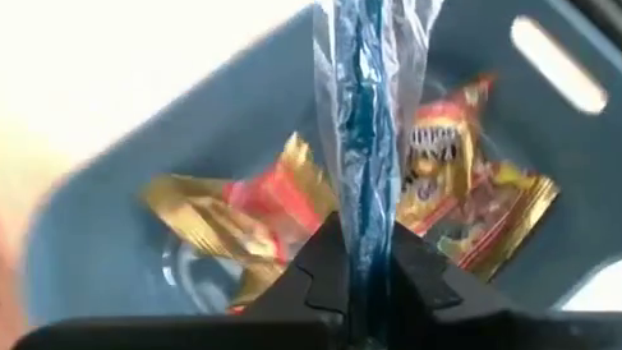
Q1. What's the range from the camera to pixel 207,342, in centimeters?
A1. 3.6

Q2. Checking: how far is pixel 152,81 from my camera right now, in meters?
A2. 0.235

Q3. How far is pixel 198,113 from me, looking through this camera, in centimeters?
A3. 16.1

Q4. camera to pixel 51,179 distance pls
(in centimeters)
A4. 22.5

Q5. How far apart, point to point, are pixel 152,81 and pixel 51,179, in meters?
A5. 0.075

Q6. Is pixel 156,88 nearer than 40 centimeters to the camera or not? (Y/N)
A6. Y

